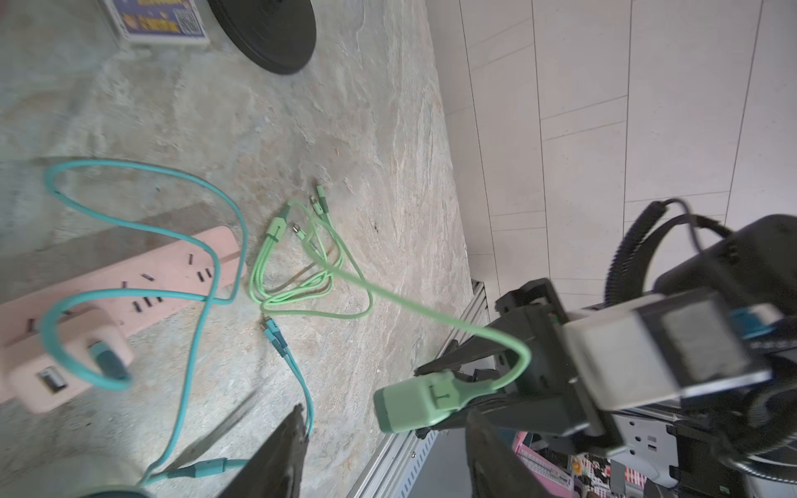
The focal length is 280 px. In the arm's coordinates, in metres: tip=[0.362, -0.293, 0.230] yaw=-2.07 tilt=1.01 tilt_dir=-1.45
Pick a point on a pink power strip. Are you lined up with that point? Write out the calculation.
Pink power strip: pixel (175, 267)
Spot straight below the gripper: (179, 336)
Error right in the image ≈ -0.011 m
Error up in the image ≈ 0.052 m
Image right, in the arm's axes = (cos(yaw), sin(yaw)) = (cos(-2.07), sin(-2.07)) = (-0.479, -0.878)
Image up, in the arm's axes = (-sin(yaw), cos(yaw)) = (0.878, -0.479)
Move = error right × image right + error up × image up = -0.011 × (-0.479, -0.878) + 0.052 × (0.878, -0.479) = (0.051, -0.015) m
New position = tip + move = (0.362, -0.293) + (0.051, -0.015) = (0.413, -0.308) m
Distance to move = √(0.051² + (-0.015)²) = 0.053 m
Lined up (within 0.02 m)? 0.053 ≥ 0.02, so no
